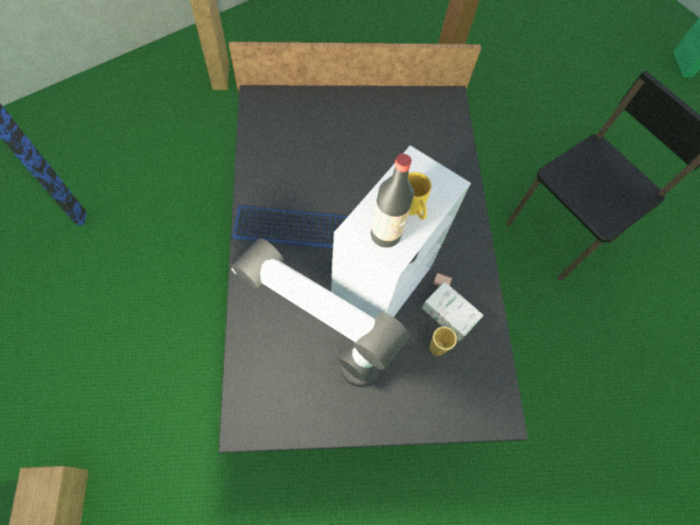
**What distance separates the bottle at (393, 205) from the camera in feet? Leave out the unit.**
3.5

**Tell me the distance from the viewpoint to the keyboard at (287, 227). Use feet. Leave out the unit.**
6.0

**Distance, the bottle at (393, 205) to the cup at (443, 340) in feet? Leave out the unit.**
2.4

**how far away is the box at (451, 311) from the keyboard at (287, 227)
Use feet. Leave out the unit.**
2.1

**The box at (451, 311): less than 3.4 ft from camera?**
no

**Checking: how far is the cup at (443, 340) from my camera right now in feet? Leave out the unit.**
5.5

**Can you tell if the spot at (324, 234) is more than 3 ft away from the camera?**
yes

